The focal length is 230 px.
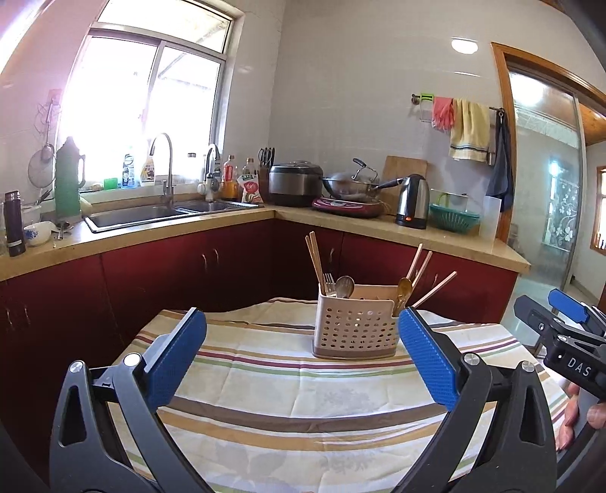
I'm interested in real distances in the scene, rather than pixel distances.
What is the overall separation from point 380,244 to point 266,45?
1828 millimetres

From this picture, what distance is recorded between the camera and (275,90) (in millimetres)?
1602

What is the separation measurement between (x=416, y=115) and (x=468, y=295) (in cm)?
104.7

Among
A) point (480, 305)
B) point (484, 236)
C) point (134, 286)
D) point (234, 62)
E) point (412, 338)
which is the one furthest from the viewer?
point (234, 62)

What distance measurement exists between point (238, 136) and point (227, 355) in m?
1.483

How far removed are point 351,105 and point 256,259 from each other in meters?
1.145

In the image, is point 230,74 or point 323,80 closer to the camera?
point 230,74

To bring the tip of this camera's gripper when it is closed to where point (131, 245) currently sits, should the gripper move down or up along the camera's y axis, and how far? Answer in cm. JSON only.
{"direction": "up", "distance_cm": 3.2}

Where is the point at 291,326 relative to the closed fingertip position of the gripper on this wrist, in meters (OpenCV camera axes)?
(-0.029, 0.165, 0.415)

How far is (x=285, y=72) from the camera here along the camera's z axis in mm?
1517

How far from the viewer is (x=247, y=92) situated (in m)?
1.418

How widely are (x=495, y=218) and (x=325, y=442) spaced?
114.4cm

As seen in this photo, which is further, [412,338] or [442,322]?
[442,322]

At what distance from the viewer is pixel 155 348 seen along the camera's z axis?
2.78 inches

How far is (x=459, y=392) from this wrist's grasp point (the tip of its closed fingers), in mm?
95

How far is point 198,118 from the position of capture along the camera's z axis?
127.6 cm

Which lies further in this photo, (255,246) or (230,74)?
(230,74)

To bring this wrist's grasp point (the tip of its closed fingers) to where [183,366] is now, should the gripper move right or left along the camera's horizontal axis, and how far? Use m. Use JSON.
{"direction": "left", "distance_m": 0.051}

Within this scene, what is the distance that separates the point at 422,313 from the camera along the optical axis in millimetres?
642

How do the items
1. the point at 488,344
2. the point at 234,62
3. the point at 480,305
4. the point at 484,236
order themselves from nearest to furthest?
the point at 488,344 → the point at 480,305 → the point at 484,236 → the point at 234,62

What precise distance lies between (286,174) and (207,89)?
36.72 inches

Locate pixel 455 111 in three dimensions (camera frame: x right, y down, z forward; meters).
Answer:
(0.822, -0.721, 0.910)

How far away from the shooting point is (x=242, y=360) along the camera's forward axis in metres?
0.400

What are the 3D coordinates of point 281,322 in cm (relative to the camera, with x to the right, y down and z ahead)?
(-5.6, 19.5, 56.5)

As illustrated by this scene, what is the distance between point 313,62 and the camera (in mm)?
1377

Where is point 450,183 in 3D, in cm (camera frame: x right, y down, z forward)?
(83.8, -34.5, 110.1)

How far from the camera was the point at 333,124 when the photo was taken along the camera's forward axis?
1419 mm
